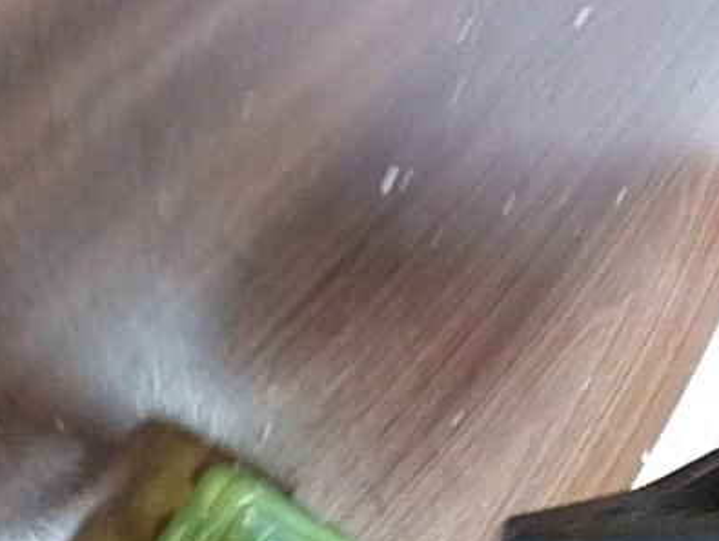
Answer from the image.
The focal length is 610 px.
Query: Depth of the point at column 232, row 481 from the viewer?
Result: 10.6cm
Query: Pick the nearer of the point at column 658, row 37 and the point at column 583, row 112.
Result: the point at column 583, row 112
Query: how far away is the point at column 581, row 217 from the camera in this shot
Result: 19.3cm
